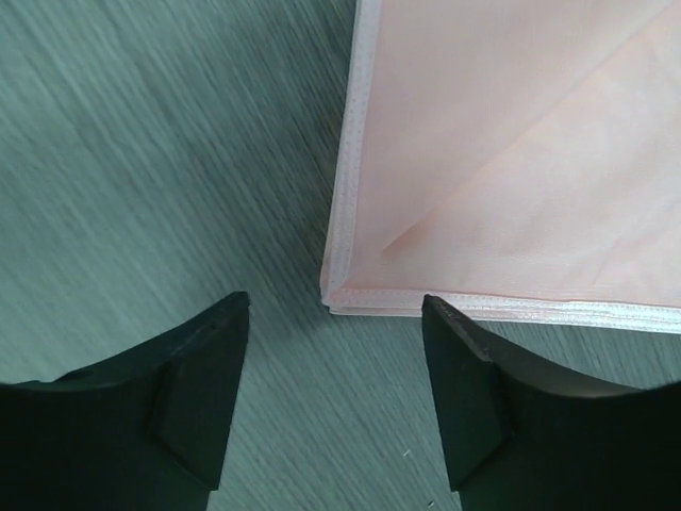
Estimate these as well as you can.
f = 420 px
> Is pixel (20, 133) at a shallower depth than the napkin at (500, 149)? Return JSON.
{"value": true}
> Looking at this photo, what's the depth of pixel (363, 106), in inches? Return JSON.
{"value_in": 6.2}
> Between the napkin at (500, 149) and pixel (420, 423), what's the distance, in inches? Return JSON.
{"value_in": 5.0}
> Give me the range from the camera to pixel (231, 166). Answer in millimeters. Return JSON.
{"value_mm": 157}
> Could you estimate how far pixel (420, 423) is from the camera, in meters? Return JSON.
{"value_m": 0.195}
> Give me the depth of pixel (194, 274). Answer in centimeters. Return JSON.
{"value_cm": 16.3}
